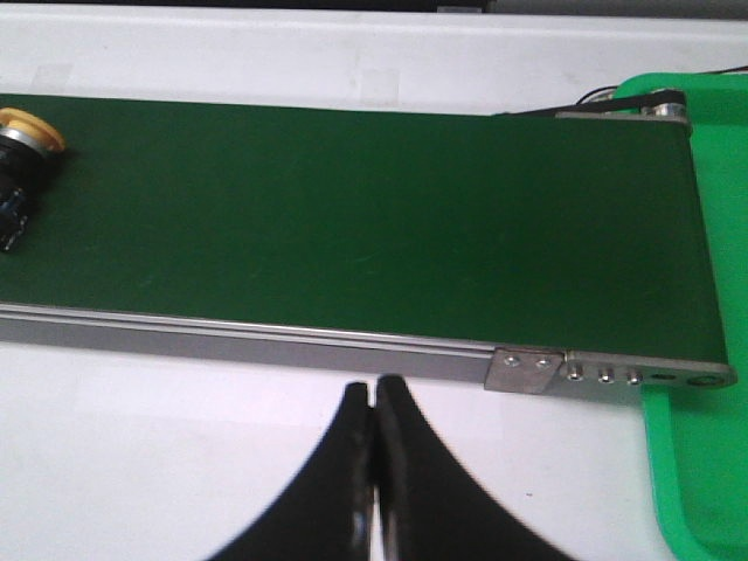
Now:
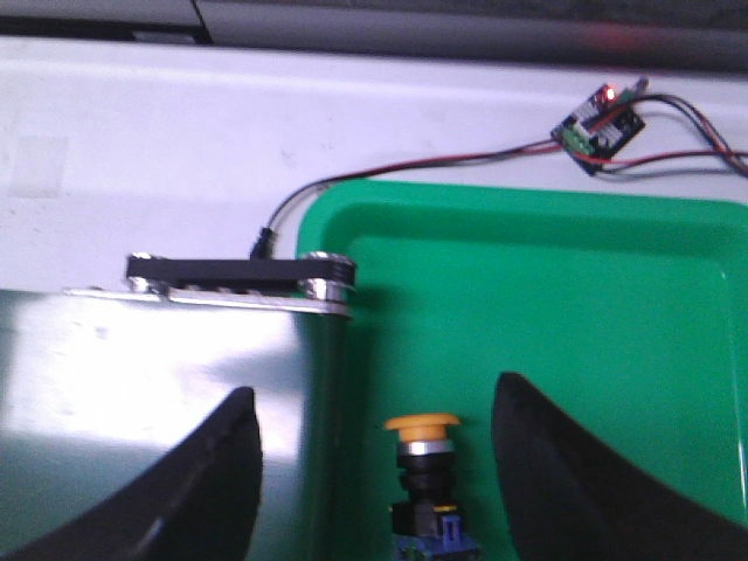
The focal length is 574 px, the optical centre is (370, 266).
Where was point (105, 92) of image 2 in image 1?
[422, 42]
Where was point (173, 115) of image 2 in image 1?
[476, 54]
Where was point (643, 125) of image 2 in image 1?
out of view
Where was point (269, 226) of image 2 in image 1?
hidden
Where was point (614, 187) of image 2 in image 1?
out of view
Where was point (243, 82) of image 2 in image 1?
[526, 33]
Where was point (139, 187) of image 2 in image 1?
[459, 98]
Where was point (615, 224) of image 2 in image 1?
out of view
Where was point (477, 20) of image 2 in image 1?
out of view
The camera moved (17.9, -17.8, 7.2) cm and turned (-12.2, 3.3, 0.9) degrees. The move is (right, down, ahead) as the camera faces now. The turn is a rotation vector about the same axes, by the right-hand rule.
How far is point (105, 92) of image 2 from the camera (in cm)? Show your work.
In image 1: (422, 42)
Lens distortion: small
With the camera's turn undone = (422, 42) rotated by (12.2, -3.3, -0.9) degrees = (388, -114)
Shift in x = 388 − 105 = 283 px
Pixels from centre = 388 − 370 = 18 px
Depth = (focal length × move right − pixels from centre × move ahead) ÷ shift = (574 × 17.9 − 18 × 7.2) ÷ 283 = (10274.6 − 129.6) ÷ 283 = 10145 ÷ 283 = 35.8 cm
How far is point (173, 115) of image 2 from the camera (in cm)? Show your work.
In image 1: (476, 54)
Lens distortion: small
With the camera's turn undone = (476, 54) rotated by (12.2, -3.3, -0.9) degrees = (447, -98)
Shift in x = 447 − 173 = 274 px
Pixels from centre = 447 − 370 = 77 px
Depth = (focal length × move right − pixels from centre × move ahead) ÷ shift = (574 × 17.9 − 77 × 7.2) ÷ 274 = (10274.6 − 554.4) ÷ 274 = 9720.2 ÷ 274 = 35.5 cm
